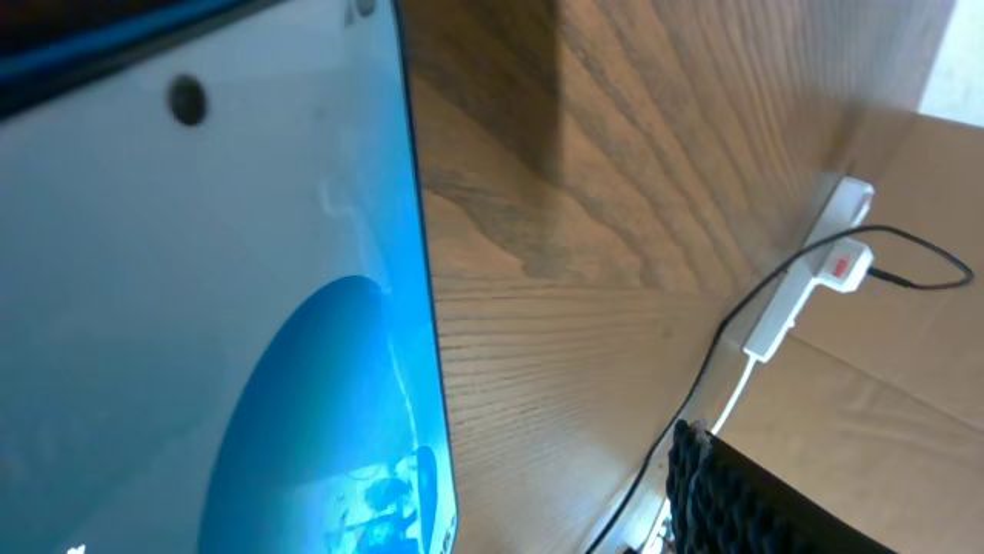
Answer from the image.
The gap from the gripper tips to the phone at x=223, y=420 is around 5 centimetres.
